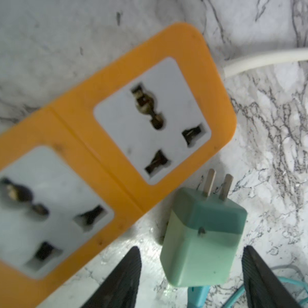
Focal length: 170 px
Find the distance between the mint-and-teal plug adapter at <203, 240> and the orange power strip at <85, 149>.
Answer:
Best guess: 70 mm.
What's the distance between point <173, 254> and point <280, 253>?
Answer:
roughly 133 mm
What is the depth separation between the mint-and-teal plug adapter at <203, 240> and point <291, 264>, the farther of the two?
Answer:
Something like 68 mm.
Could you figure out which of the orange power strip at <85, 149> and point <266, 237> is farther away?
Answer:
Point <266, 237>, it's more distant.
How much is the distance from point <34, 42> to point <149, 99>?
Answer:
About 50 mm.
